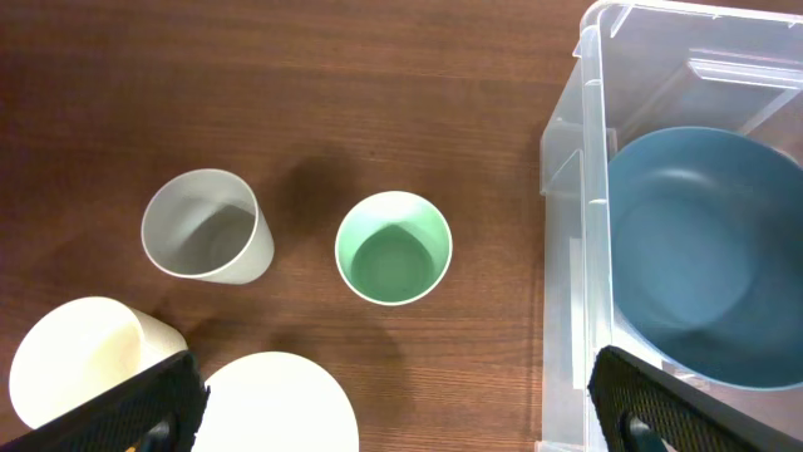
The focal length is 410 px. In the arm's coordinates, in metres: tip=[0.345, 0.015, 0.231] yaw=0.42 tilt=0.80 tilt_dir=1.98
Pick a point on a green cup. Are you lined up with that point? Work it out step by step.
Green cup: pixel (394, 236)
Spot straight below the gripper: (395, 373)
Offset right in the picture ≈ -0.003 m
Offset up in the picture ≈ 0.109 m
Picture right, in the arm's axes = (cos(yaw), sin(yaw)) = (cos(0.42), sin(0.42)) = (0.913, 0.408)
Picture up, in the arm's axes = (-sin(yaw), cos(yaw)) = (-0.408, 0.913)
Move = offset right * picture right + offset up * picture up = -0.003 * (0.913, 0.408) + 0.109 * (-0.408, 0.913) = (-0.047, 0.098) m
Goal = tip + move = (0.345, 0.015) + (-0.047, 0.098) = (0.298, 0.113) m
Distance to move = sqrt((-0.047)^2 + 0.098^2) = 0.109 m
Lined up (within 0.02 m)? 0.109 >= 0.02, so no
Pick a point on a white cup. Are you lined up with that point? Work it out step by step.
White cup: pixel (207, 240)
Spot straight below the gripper: (395, 373)
Offset right in the picture ≈ -0.160 m
Offset up in the picture ≈ 0.103 m
Picture right, in the arm's axes = (cos(yaw), sin(yaw)) = (cos(0.42), sin(0.42)) = (0.913, 0.408)
Picture up, in the arm's axes = (-sin(yaw), cos(yaw)) = (-0.408, 0.913)
Move = offset right * picture right + offset up * picture up = -0.160 * (0.913, 0.408) + 0.103 * (-0.408, 0.913) = (-0.188, 0.029) m
Goal = tip + move = (0.345, 0.015) + (-0.188, 0.029) = (0.157, 0.044) m
Distance to move = sqrt((-0.188)^2 + 0.029^2) = 0.190 m
Lined up (within 0.02 m)? 0.190 >= 0.02, so no
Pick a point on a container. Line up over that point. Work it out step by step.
Container: pixel (684, 64)
Spot straight below the gripper: (395, 373)
Offset right in the picture ≈ 0.211 m
Offset up in the picture ≈ 0.218 m
Picture right, in the arm's axes = (cos(yaw), sin(yaw)) = (cos(0.42), sin(0.42)) = (0.913, 0.408)
Picture up, in the arm's axes = (-sin(yaw), cos(yaw)) = (-0.408, 0.913)
Move = offset right * picture right + offset up * picture up = 0.211 * (0.913, 0.408) + 0.218 * (-0.408, 0.913) = (0.104, 0.285) m
Goal = tip + move = (0.345, 0.015) + (0.104, 0.285) = (0.449, 0.300) m
Distance to move = sqrt(0.104^2 + 0.285^2) = 0.303 m
Lined up before moving (within 0.02 m)? 0.303 >= 0.02, so no
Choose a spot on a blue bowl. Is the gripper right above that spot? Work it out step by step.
Blue bowl: pixel (707, 188)
Spot straight below the gripper: (395, 373)
Offset right in the picture ≈ 0.280 m
Offset up in the picture ≈ 0.160 m
Picture right, in the arm's axes = (cos(yaw), sin(yaw)) = (cos(0.42), sin(0.42)) = (0.913, 0.408)
Picture up, in the arm's axes = (-sin(yaw), cos(yaw)) = (-0.408, 0.913)
Move = offset right * picture right + offset up * picture up = 0.280 * (0.913, 0.408) + 0.160 * (-0.408, 0.913) = (0.190, 0.260) m
Goal = tip + move = (0.345, 0.015) + (0.190, 0.260) = (0.535, 0.275) m
Distance to move = sqrt(0.190^2 + 0.260^2) = 0.322 m
Lined up (within 0.02 m)? 0.322 >= 0.02, so no
